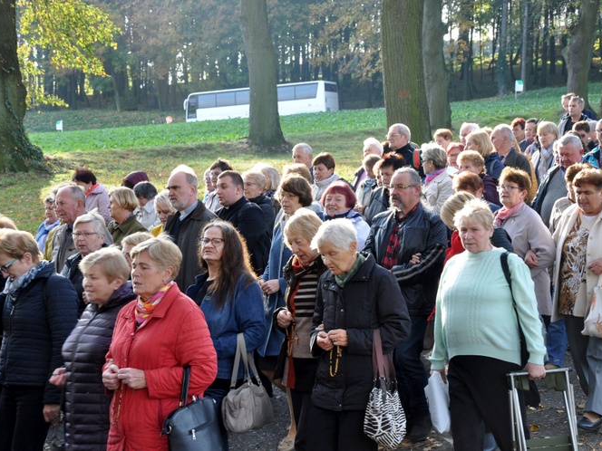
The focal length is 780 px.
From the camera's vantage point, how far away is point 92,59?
80.6ft

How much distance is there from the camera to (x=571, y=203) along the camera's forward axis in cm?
744

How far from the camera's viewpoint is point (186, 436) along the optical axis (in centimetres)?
440

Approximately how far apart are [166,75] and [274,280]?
235 feet

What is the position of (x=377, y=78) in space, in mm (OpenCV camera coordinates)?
(6762, -13005, 69211)

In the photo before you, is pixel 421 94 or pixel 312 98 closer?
pixel 421 94

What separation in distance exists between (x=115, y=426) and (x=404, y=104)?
37.2ft

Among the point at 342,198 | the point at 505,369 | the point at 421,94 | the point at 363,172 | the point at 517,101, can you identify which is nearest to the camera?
the point at 505,369

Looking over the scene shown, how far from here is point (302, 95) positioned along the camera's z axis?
194ft

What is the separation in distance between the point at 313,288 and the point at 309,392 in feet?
2.51

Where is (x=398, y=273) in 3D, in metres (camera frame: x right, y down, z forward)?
(0.78, 0.38, 6.24)

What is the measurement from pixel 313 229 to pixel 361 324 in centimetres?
88

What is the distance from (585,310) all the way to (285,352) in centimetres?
256

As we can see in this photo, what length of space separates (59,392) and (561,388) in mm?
3279

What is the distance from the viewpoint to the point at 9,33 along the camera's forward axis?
20318 mm

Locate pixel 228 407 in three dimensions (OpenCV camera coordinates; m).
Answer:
(-0.47, 1.19, 5.12)

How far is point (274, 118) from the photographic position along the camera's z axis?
983 inches

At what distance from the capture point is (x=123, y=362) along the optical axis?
4582 millimetres

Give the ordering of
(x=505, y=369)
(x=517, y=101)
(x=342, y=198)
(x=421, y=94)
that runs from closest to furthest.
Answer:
1. (x=505, y=369)
2. (x=342, y=198)
3. (x=421, y=94)
4. (x=517, y=101)

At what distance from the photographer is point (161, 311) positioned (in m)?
4.62

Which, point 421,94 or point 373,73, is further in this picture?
point 373,73

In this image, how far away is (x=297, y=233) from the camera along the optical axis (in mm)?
5543

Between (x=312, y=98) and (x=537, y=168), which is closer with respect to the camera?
(x=537, y=168)
